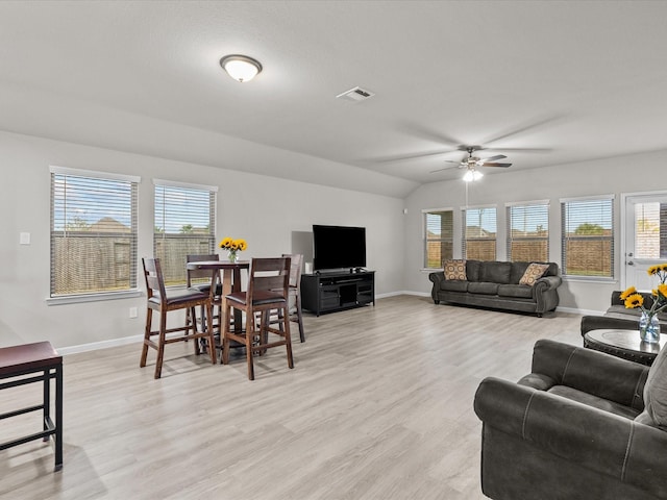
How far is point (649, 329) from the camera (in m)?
2.691
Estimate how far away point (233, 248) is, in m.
4.164
